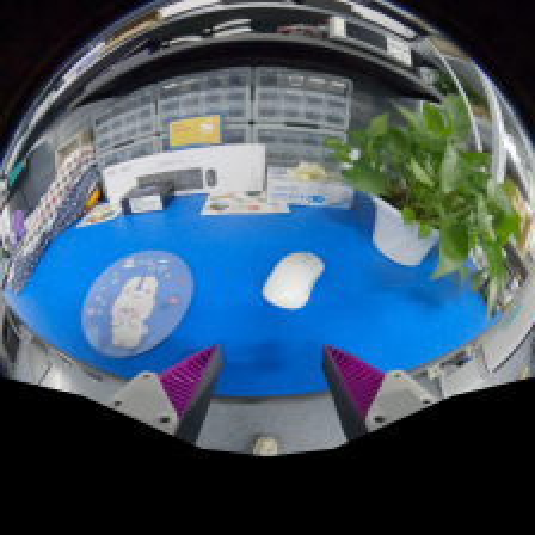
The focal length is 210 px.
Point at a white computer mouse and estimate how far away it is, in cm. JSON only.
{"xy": [290, 285], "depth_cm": 27.4}
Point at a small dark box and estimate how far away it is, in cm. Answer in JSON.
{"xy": [151, 197], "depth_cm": 45.3}
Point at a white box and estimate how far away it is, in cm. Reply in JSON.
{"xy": [220, 168], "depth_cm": 50.6}
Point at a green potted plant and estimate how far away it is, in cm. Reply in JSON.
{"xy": [421, 177], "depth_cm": 19.2}
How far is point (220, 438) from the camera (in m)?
0.673
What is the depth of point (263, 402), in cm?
19.0
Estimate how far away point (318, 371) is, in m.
0.210
